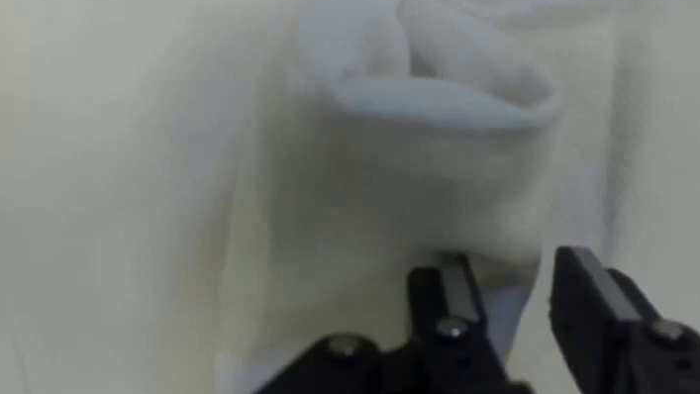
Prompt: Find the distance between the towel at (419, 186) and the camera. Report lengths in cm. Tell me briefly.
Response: Roughly 15.9 centimeters from the viewpoint.

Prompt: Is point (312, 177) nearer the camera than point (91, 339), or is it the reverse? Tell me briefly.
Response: Closer: point (312, 177)

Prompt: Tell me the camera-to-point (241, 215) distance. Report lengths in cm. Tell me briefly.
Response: Estimated at 20.6 centimeters.

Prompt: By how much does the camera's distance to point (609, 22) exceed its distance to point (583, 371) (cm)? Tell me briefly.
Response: The gap is 5.5 centimeters.

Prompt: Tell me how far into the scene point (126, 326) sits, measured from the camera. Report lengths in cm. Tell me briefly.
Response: It's 22.6 centimeters away.

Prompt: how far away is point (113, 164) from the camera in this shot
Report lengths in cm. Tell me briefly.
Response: Depth: 21.5 centimeters.

